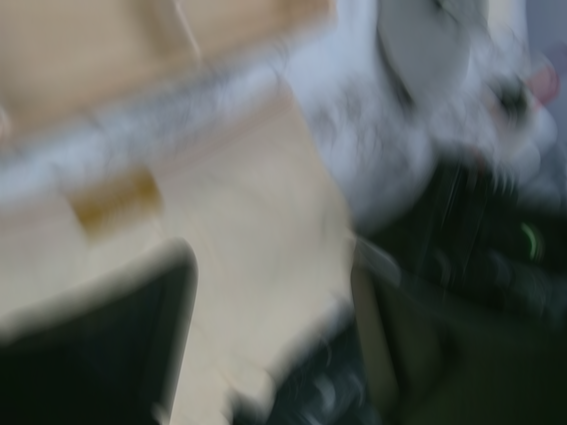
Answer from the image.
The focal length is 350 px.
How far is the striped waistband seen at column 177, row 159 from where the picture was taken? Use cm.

26.1 cm

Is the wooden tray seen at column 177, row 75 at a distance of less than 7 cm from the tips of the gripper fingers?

nope

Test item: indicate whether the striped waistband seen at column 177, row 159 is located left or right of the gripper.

left

